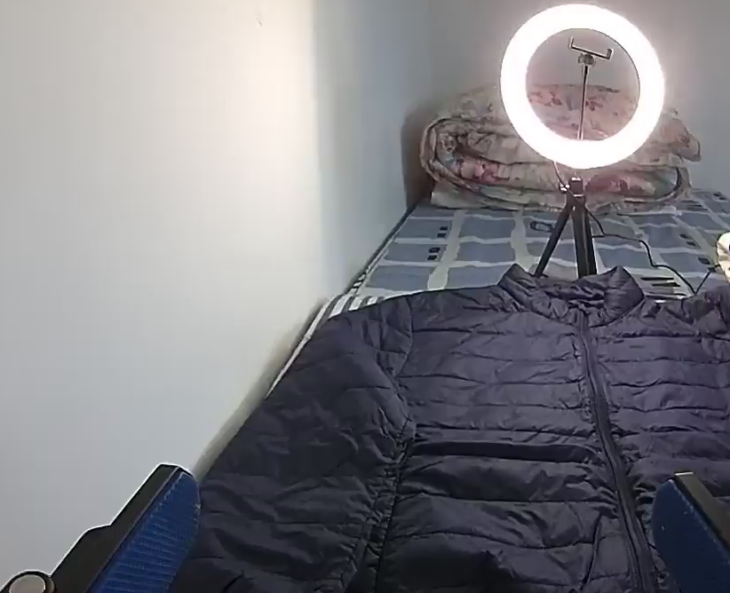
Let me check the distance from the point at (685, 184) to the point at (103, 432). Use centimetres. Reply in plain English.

Going straight from the point at (685, 184) to the point at (103, 432) covers 144.4 cm.

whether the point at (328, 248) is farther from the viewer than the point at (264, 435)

yes

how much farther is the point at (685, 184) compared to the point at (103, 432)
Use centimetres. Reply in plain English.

Measured from the camera, the point at (685, 184) sits behind the point at (103, 432) by 87.3 cm.

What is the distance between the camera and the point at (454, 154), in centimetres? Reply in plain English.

The point at (454, 154) has a depth from the camera of 138.4 cm.

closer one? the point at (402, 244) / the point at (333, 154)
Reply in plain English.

Between the point at (402, 244) and the point at (333, 154), the one more in the foreground is the point at (333, 154).

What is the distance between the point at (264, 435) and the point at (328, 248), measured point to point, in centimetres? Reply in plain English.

Taking depth into account, the point at (264, 435) and the point at (328, 248) are 42.6 cm apart.

